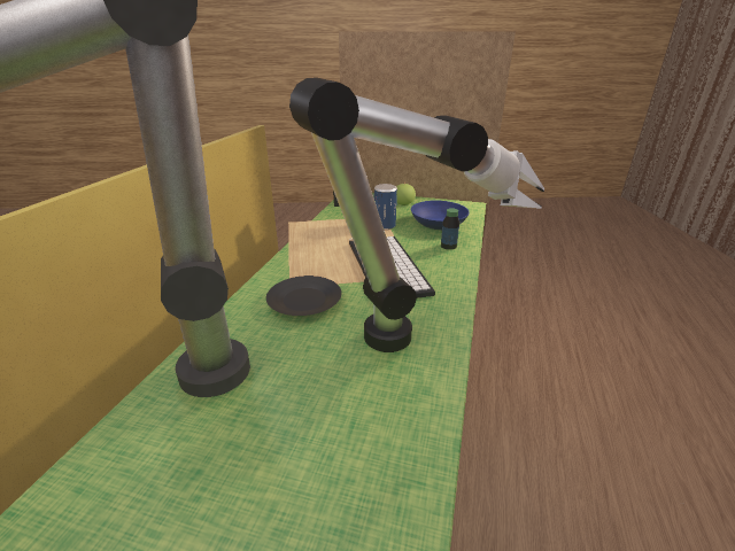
i need the depth for the bottle located at (450, 230)
=> ~108.9cm.
Estimate the true distance between the bottle located at (450, 230) and the plate located at (303, 295).
=> ~43.1cm.
Distance, the can located at (386, 204) to the bowl located at (436, 212)?
=> ~20.8cm.
What is the distance between the camera and the plate located at (303, 295)?
=> ~90.9cm.
please estimate depth for the bowl located at (436, 212)
=> ~131.4cm.
Could you estimate how far the can located at (386, 204) is from the camera?
=> ~118.8cm.
Which has the larger depth value, the spot at (458, 285) or the spot at (223, 372)?
=> The spot at (458, 285).
